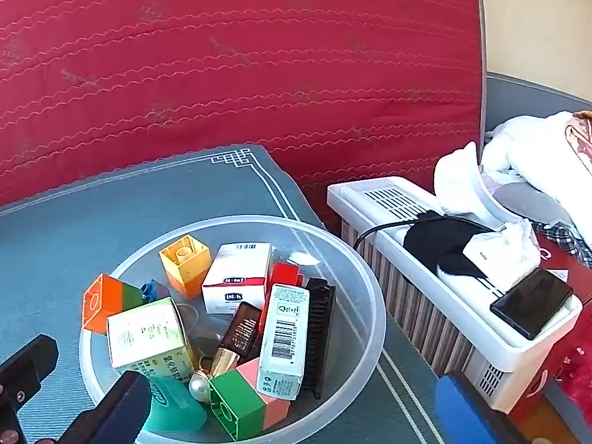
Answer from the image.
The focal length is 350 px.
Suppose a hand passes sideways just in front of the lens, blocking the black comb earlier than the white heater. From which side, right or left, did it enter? Left
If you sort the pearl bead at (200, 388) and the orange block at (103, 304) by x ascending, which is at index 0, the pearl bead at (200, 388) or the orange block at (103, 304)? The orange block
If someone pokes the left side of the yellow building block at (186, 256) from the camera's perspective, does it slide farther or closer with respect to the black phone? Closer
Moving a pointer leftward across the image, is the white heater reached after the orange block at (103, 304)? No
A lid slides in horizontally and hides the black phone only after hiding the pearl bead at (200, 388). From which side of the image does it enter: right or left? Left
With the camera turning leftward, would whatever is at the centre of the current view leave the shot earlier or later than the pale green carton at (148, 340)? Earlier
